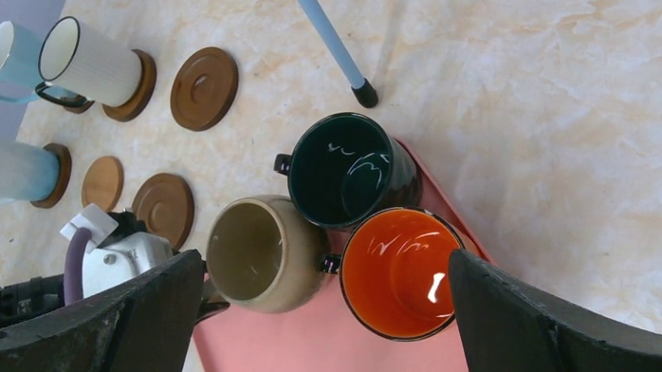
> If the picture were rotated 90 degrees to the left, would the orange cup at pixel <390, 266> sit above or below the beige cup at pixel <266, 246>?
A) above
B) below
A) above
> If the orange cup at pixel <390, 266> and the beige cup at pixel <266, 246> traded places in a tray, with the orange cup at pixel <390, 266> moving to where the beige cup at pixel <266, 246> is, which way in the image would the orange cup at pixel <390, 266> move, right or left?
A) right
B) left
B) left
